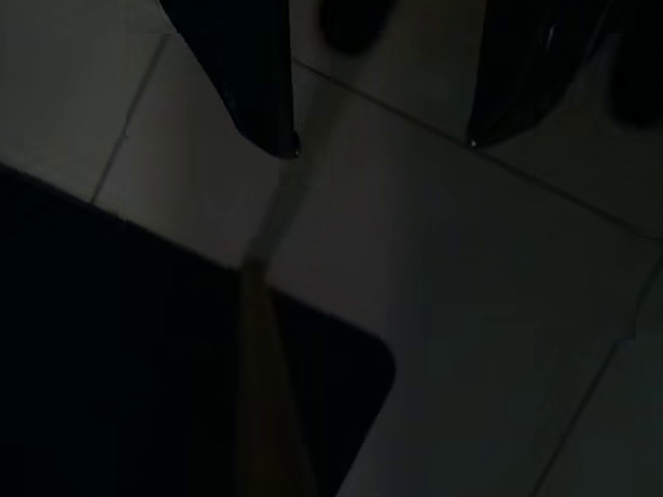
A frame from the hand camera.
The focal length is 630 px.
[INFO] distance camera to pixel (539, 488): 770 millimetres
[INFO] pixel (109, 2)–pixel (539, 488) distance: 741 millimetres
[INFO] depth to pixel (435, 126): 675 millimetres
